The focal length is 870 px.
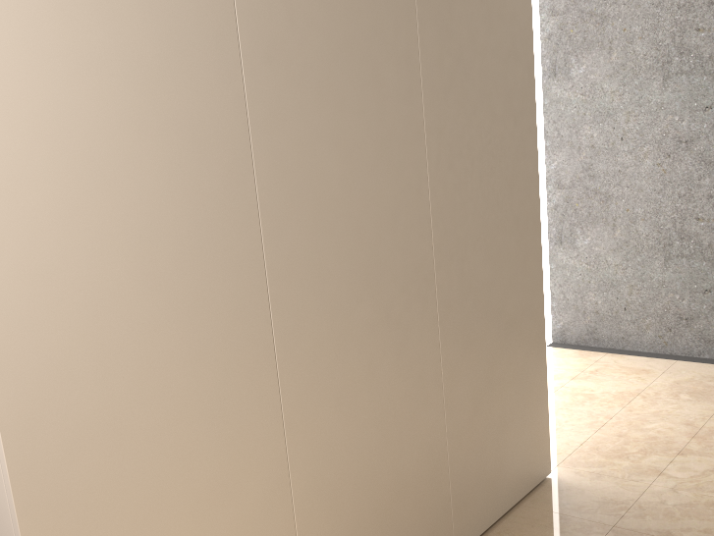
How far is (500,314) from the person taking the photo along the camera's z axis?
3.28 metres

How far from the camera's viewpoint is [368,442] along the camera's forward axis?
2638 millimetres

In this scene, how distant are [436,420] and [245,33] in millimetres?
1459

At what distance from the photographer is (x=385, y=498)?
273 centimetres

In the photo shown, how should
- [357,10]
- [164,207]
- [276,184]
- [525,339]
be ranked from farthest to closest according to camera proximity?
[525,339]
[357,10]
[276,184]
[164,207]

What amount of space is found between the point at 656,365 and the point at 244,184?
139 inches

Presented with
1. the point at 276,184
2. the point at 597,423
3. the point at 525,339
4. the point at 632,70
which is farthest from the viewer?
the point at 632,70

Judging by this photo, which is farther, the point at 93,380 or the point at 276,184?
the point at 276,184

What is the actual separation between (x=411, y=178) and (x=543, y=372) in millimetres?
1254

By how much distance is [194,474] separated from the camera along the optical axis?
206 cm

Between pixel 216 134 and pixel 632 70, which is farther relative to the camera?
pixel 632 70

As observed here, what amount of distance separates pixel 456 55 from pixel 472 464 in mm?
1438

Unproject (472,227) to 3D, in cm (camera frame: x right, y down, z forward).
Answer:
(40, -14, 308)

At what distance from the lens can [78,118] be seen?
5.80 feet

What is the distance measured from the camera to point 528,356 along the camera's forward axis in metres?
3.48

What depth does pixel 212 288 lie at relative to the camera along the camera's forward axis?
82.3 inches

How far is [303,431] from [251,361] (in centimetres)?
30

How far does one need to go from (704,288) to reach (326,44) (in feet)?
11.0

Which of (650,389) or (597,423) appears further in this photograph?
(650,389)

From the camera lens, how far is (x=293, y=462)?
2358 mm

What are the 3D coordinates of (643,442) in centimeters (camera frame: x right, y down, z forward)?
(129, 79, 398)

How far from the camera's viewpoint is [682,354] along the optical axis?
16.8 ft

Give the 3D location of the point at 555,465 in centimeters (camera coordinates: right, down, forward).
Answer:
(86, 86, 381)
